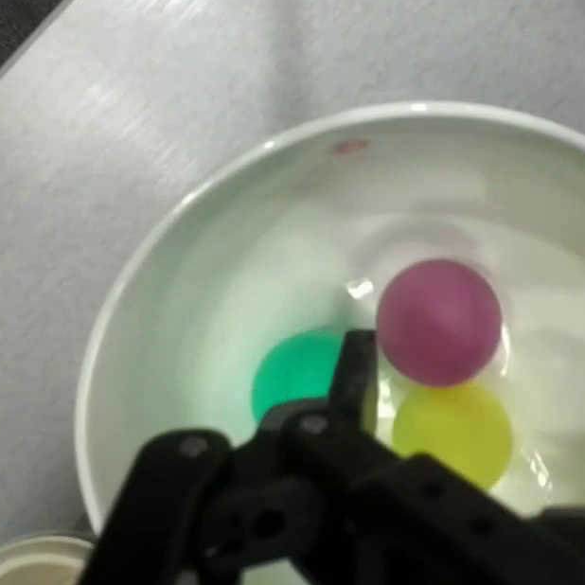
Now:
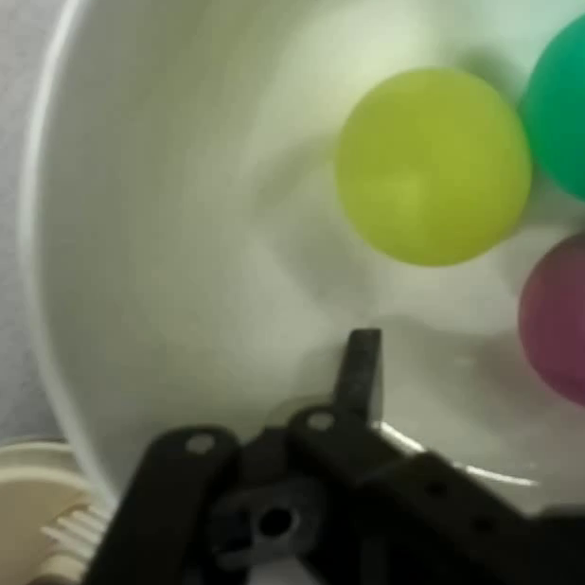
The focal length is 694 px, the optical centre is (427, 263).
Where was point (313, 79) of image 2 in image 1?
[253, 289]
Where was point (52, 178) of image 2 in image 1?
[92, 376]
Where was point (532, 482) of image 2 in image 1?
hidden
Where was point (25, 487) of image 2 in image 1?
[37, 569]
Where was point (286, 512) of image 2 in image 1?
on the gripper
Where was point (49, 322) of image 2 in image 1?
[82, 460]
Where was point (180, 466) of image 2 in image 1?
on the gripper
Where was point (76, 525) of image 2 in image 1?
out of view
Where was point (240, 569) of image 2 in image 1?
on the gripper
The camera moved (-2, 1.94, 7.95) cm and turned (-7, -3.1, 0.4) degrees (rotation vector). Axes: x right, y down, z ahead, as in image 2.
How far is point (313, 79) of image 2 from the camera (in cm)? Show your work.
In image 1: (253, 289)
Lens distortion: small
With the camera's turn undone = (253, 289) rotated by (7, 3.1, -0.4) degrees = (292, 205)
Disparity in y = 205 − 79 = 126 px
Pixels from centre = 205 − 263 = -58 px
Depth = (focal length × move down − pixels from centre × move ahead) / disparity = (694 × 1.94 − (-58) × 7.95) / 126 = (1346.36 − (-461.1)) / 126 = 1807.46 / 126 = 14.3 cm
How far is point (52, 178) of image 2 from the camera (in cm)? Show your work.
In image 1: (92, 376)
Lens distortion: small
With the camera's turn undone = (92, 376) rotated by (7, 3.1, -0.4) degrees = (141, 291)
Disparity in y = 291 − 178 = 113 px
Pixels from centre = 291 − 263 = 28 px
Depth = (focal length × move down − pixels from centre × move ahead) / disparity = (694 × 1.94 − 28 × 7.95) / 113 = (1346.36 − 222.6) / 113 = 1123.76 / 113 = 9.9 cm
